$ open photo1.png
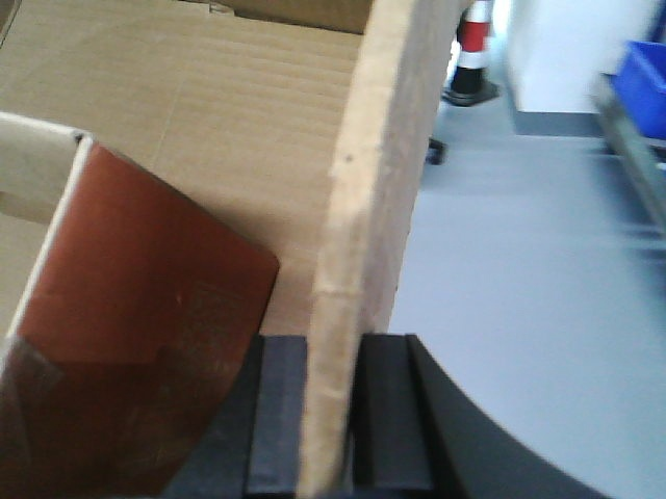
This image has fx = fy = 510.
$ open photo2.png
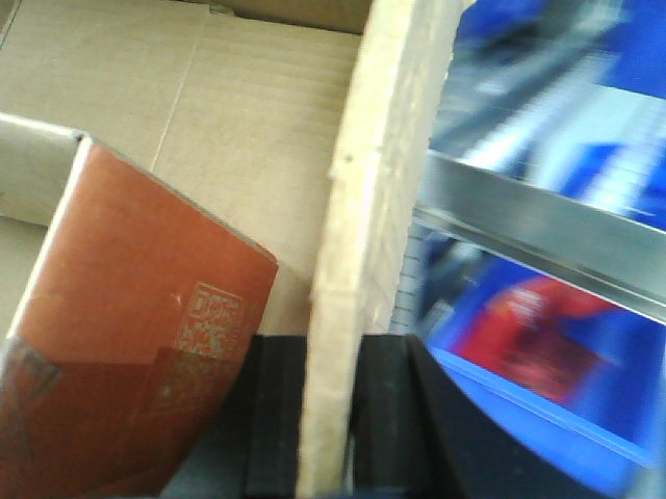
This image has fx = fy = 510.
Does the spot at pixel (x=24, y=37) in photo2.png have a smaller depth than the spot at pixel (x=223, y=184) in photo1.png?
nope

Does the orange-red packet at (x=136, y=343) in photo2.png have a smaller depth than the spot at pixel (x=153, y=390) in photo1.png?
yep

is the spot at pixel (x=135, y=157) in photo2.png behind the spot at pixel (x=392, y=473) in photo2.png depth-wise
yep

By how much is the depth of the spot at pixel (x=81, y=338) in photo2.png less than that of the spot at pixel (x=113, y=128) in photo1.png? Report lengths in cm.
21.9 centimeters

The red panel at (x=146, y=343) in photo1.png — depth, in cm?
15.6 centimeters

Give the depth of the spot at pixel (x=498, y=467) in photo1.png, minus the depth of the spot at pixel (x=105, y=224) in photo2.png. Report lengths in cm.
-3.5 centimeters

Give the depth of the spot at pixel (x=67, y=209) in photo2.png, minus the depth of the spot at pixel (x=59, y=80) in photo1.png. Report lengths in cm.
-24.3 centimeters

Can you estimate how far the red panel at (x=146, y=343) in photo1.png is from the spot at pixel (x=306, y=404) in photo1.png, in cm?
9.1 centimeters

